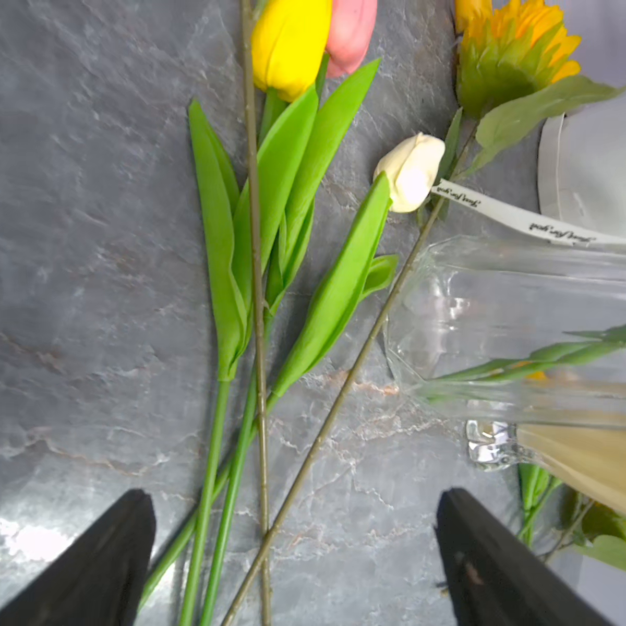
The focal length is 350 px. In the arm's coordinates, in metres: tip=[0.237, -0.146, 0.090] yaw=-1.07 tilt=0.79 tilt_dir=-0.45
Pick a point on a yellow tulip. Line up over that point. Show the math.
Yellow tulip: at (293, 22)
Spot straight below the gripper: (179, 426)
Error right in the image: about 0.037 m
Error up in the image: about 0.157 m
Image right, in the arm's axes = (cos(yaw), sin(yaw)) = (cos(-1.07), sin(-1.07)) = (0.480, -0.877)
Image up, in the arm's axes = (-sin(yaw), cos(yaw)) = (0.877, 0.480)
Move = error right * image right + error up * image up = 0.037 * (0.480, -0.877) + 0.157 * (0.877, 0.480) = (0.155, 0.043) m
Target = tip + move = (0.237, -0.146) + (0.155, 0.043) = (0.392, -0.103) m
Length of the move = sqrt(0.155^2 + 0.043^2) = 0.161 m
Lined up before moving (within 0.02 m)? 0.161 >= 0.02, so no
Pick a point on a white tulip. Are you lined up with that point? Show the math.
White tulip: at (412, 161)
Spot straight below the gripper: (179, 426)
Error right in the image: about 0.125 m
Error up in the image: about 0.123 m
Image right, in the arm's axes = (cos(yaw), sin(yaw)) = (cos(-1.07), sin(-1.07)) = (0.480, -0.877)
Image up, in the arm's axes = (-sin(yaw), cos(yaw)) = (0.877, 0.480)
Move = error right * image right + error up * image up = 0.125 * (0.480, -0.877) + 0.123 * (0.877, 0.480) = (0.168, -0.051) m
Target = tip + move = (0.237, -0.146) + (0.168, -0.051) = (0.405, -0.197) m
Length of the move = sqrt(0.168^2 + (-0.051)^2) = 0.176 m
Lined up (within 0.02 m)? 0.176 >= 0.02, so no
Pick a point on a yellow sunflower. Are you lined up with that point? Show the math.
Yellow sunflower: at (516, 48)
Spot straight below the gripper: (179, 426)
Error right in the image: about 0.212 m
Error up in the image: about 0.206 m
Image right, in the arm's axes = (cos(yaw), sin(yaw)) = (cos(-1.07), sin(-1.07)) = (0.480, -0.877)
Image up, in the arm's axes = (-sin(yaw), cos(yaw)) = (0.877, 0.480)
Move = error right * image right + error up * image up = 0.212 * (0.480, -0.877) + 0.206 * (0.877, 0.480) = (0.282, -0.087) m
Target = tip + move = (0.237, -0.146) + (0.282, -0.087) = (0.519, -0.233) m
Length of the move = sqrt(0.282^2 + (-0.087)^2) = 0.295 m
Lined up (within 0.02 m)? 0.295 >= 0.02, so no
